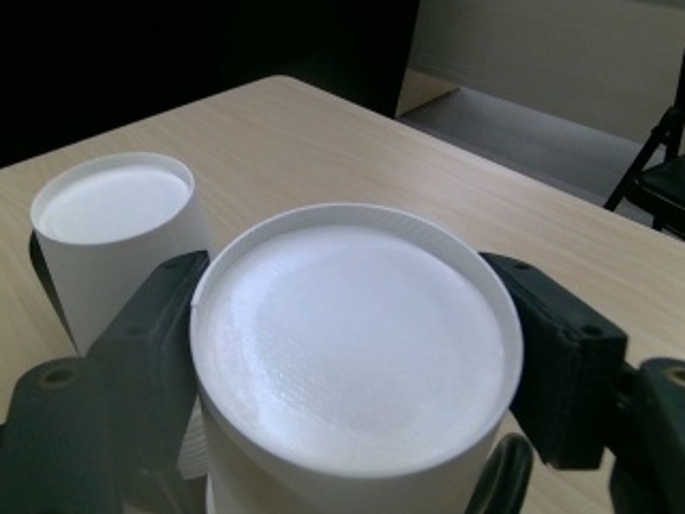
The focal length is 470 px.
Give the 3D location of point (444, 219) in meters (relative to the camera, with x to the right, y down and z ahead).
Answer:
(0.084, -0.032, 0.400)

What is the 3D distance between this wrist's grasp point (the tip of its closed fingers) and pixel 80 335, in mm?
105

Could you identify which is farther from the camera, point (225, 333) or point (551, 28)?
point (551, 28)

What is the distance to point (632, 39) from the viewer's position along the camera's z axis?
1.332m

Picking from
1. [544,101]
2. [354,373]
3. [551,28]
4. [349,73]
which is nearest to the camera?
[354,373]

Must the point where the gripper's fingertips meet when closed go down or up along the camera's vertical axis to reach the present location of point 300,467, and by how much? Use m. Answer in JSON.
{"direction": "down", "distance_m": 0.023}

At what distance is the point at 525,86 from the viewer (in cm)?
160.6

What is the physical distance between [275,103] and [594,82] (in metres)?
1.255

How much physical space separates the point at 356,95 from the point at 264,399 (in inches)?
52.43

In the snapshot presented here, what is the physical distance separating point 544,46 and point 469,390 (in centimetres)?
169.0

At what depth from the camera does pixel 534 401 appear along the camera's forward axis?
0.272ft

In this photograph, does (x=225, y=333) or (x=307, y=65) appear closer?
(x=225, y=333)

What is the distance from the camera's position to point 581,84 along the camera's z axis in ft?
4.847

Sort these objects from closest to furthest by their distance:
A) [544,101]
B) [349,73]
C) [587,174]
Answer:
[349,73]
[544,101]
[587,174]

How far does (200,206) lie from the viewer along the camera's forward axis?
0.527 ft

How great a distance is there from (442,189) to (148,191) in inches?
12.74

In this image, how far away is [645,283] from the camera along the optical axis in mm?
354

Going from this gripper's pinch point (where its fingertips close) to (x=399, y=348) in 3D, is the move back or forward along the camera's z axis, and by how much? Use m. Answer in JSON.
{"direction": "back", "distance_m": 0.032}

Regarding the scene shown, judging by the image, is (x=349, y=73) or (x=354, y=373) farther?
(x=349, y=73)

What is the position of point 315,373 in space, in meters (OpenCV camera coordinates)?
(-0.005, 0.019, 0.077)

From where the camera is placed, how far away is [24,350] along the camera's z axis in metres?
0.281

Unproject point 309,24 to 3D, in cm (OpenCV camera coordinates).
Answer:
(-7.7, -53.0, 105.3)

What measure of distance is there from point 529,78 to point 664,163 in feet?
2.388

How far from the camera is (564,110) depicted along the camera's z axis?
155.1 cm

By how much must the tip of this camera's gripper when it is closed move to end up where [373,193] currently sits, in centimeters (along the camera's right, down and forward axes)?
(2.9, -6.4, 31.4)

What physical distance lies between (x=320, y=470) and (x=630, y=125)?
166.3 centimetres

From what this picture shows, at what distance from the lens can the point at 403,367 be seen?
78 millimetres
